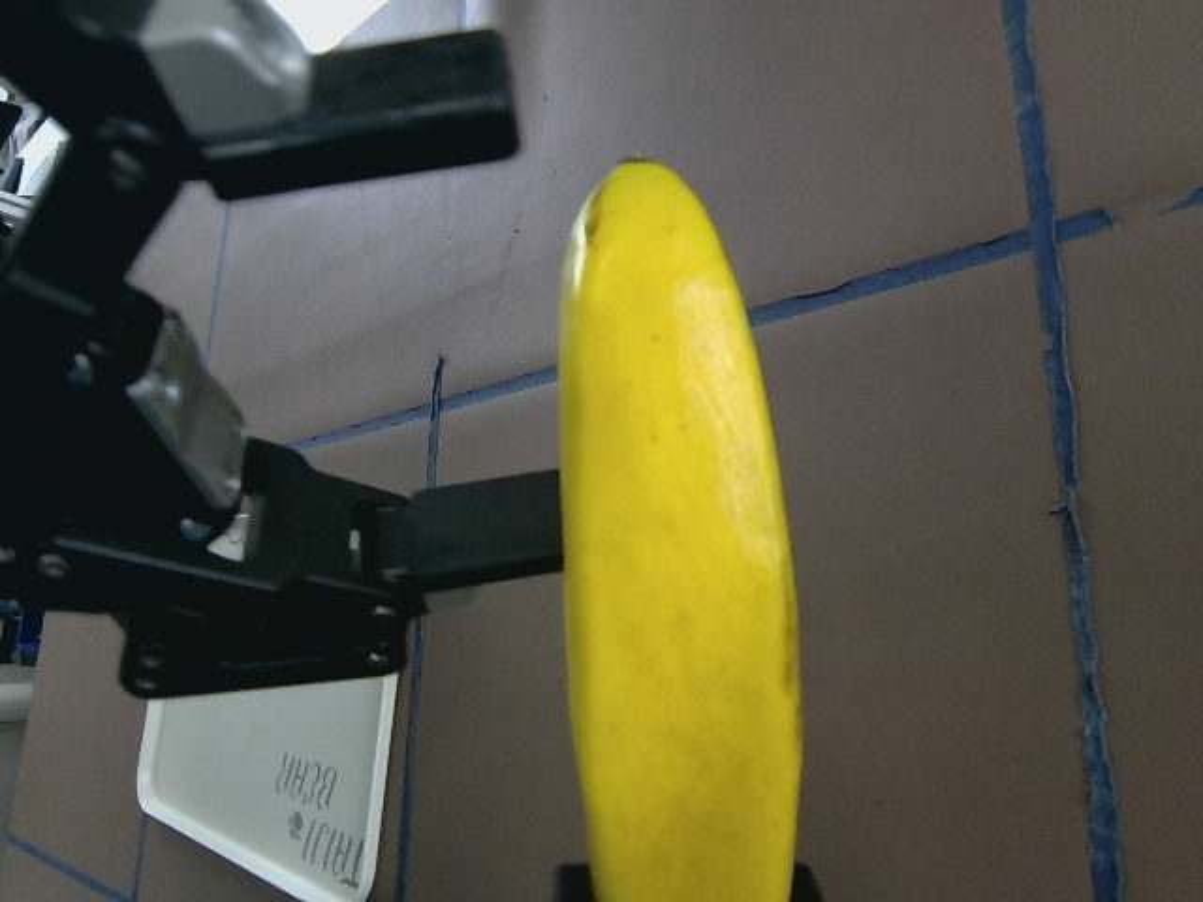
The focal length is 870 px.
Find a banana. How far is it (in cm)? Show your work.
Position in the image: (679, 572)
Opposite edges: (564, 537), (785, 528)
Apparent size = √((785 - 564)² + (537 - 528)²) = 221 px
Real size ≈ 3.3 cm
Distance from the camera = focal length × real size / apparent size = 870 × 3.3 / 221 = 13.0 cm
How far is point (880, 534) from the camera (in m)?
0.371
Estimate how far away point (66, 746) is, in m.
0.960
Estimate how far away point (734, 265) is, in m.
0.454
